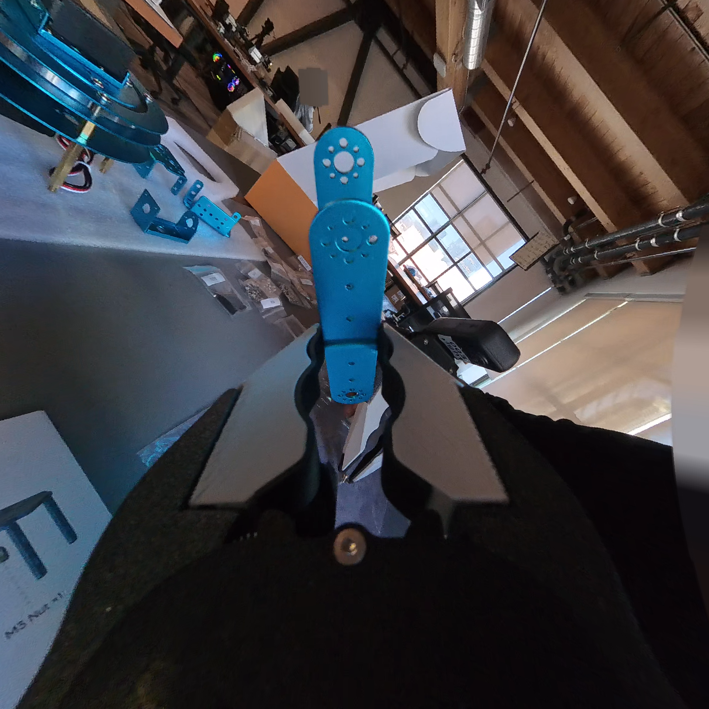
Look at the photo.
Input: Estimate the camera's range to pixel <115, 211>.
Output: about 240 mm
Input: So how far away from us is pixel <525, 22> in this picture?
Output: about 3390 mm
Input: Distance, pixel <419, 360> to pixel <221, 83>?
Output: about 5748 mm
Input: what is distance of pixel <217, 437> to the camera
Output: about 77 mm
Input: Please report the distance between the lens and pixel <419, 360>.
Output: about 107 mm
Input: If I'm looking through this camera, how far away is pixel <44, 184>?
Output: about 201 mm
